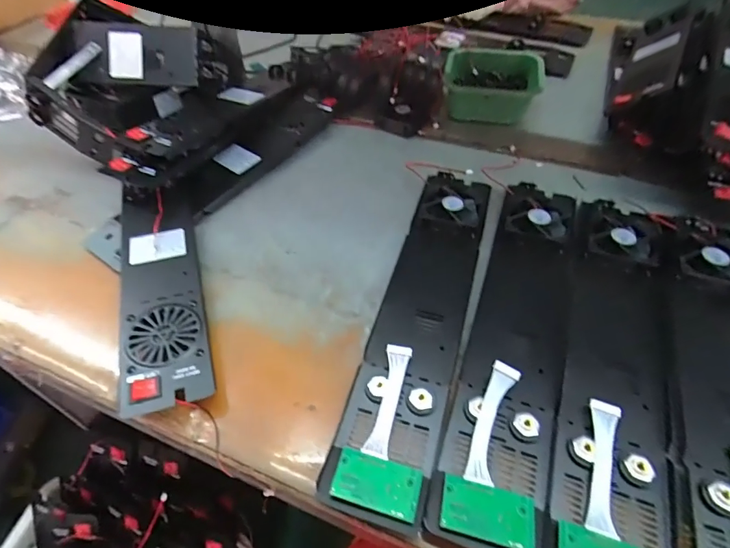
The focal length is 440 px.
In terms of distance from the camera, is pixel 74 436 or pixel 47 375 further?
pixel 74 436

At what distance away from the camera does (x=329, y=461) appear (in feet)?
1.324

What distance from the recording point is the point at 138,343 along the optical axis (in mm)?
481

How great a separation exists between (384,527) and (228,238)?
41.7cm

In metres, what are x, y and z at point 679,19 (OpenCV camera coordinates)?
(0.642, -0.521, 0.931)

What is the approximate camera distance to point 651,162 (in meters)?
0.674

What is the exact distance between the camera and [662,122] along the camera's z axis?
66.0 cm

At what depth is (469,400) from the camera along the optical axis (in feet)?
1.465

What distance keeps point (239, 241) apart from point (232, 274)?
59mm

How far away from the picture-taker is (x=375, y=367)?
472mm

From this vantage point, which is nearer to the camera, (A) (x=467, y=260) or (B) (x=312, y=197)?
(A) (x=467, y=260)

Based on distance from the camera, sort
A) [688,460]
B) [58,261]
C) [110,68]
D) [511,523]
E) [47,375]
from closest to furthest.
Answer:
[511,523] → [688,460] → [47,375] → [58,261] → [110,68]

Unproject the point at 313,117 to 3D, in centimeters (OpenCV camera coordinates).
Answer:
(-9.7, -29.0, 80.6)

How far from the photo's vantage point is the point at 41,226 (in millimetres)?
665

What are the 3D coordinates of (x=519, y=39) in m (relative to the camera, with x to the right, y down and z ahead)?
(0.332, -0.509, 0.968)

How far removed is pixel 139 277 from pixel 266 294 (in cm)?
16.4

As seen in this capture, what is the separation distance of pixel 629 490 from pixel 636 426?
0.207 ft

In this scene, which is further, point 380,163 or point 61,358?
point 380,163

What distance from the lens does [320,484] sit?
39.4 centimetres

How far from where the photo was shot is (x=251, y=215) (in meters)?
0.649

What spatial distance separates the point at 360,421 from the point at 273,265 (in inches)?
9.87

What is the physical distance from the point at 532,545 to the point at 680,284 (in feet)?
1.169

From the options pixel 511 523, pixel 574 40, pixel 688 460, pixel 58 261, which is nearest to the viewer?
pixel 511 523
